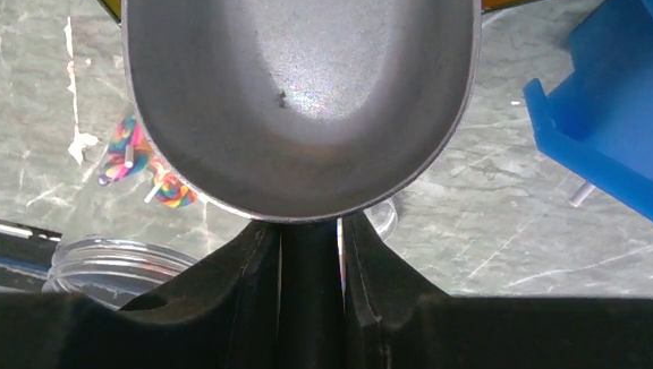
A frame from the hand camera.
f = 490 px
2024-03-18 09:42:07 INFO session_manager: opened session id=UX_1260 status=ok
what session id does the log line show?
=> the session id is UX_1260.
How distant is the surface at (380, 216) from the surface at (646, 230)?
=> about 173 mm
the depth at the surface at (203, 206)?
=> about 335 mm
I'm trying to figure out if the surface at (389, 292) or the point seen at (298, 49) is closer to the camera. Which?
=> the surface at (389, 292)
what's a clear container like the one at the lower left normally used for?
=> storing things like sweets or food
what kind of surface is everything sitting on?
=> a grey marble-look surface with pale veins
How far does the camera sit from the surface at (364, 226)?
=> about 117 mm
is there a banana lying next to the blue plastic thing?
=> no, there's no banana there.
